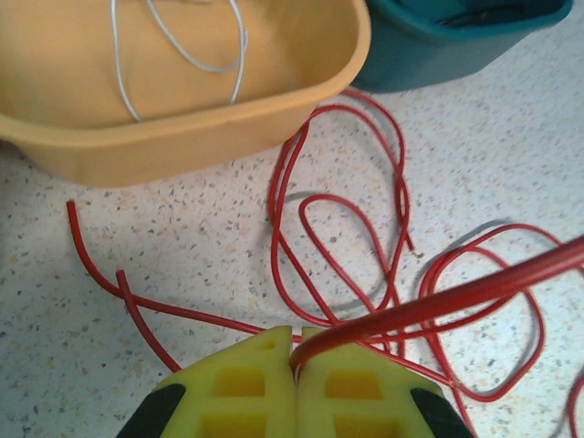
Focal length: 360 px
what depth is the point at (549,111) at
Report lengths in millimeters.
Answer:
Maybe 279 millimeters.
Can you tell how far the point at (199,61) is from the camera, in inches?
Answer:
The point at (199,61) sits about 8 inches away.
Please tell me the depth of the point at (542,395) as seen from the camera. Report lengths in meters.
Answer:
0.19 meters, roughly.
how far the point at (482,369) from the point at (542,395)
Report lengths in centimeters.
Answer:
roughly 4 centimeters
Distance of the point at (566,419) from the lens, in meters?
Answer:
The camera is 0.19 meters from the point at (566,419).
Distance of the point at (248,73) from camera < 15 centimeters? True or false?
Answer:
False
